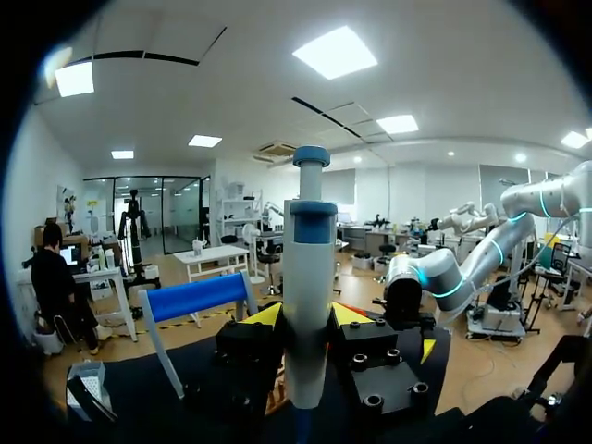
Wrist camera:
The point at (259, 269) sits 3.95 m from the camera.
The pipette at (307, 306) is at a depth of 0.08 m.
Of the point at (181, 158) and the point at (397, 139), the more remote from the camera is the point at (181, 158).
